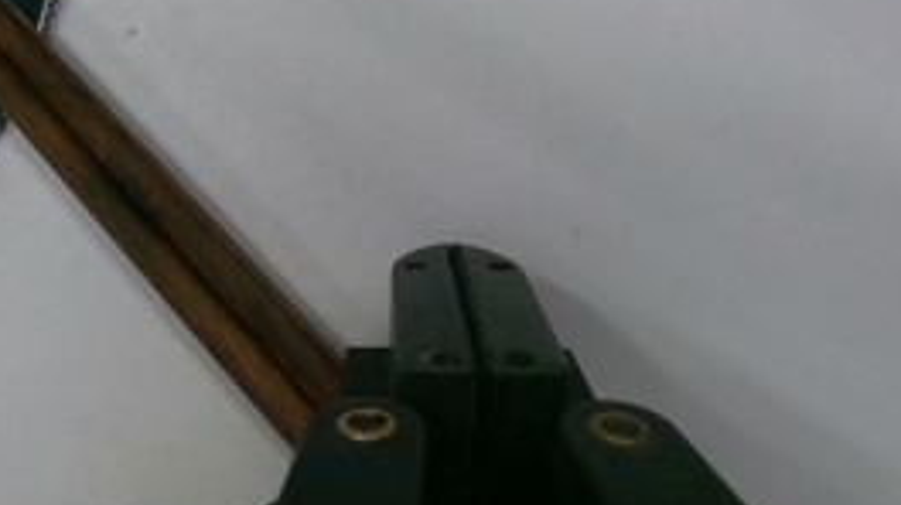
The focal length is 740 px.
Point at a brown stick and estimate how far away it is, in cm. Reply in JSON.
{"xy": [247, 322], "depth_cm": 11.3}
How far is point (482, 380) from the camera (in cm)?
7.4
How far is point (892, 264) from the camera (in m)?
0.119
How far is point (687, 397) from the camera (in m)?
0.116
